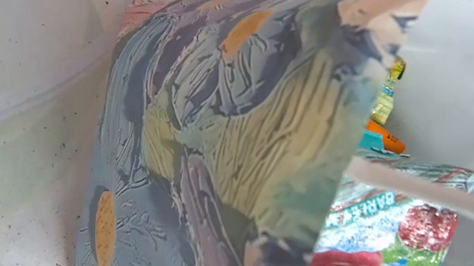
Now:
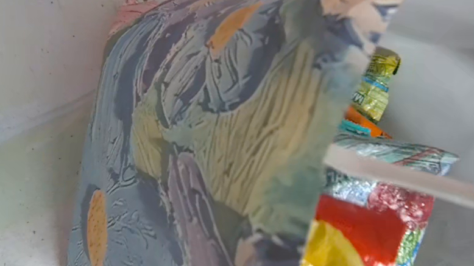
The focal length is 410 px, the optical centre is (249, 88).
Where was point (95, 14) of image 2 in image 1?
[65, 1]
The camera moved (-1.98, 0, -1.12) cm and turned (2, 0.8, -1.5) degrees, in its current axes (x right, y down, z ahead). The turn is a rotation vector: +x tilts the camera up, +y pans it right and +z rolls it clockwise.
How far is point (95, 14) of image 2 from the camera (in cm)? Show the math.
Same point in image 1: (65, 1)
Lens distortion: small, but non-square pixels can throw off triangulation
Estimated depth ≈ 30.0 cm
